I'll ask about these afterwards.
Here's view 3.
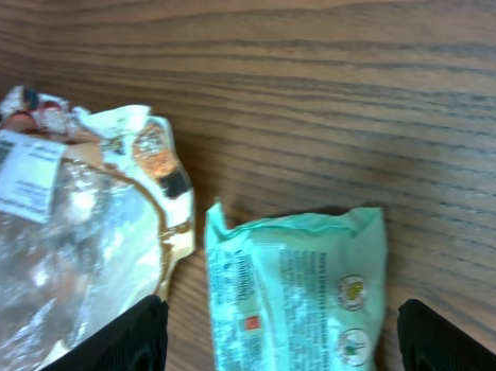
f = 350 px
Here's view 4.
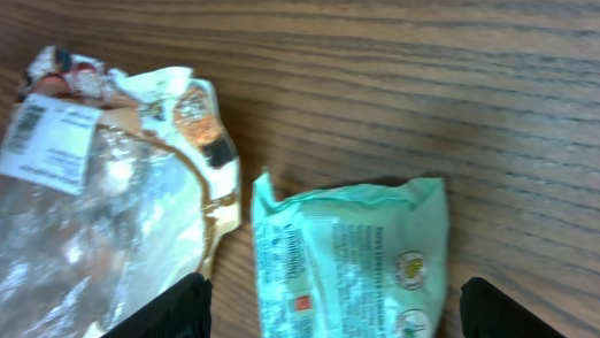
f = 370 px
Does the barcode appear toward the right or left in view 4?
left
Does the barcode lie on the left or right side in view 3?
left
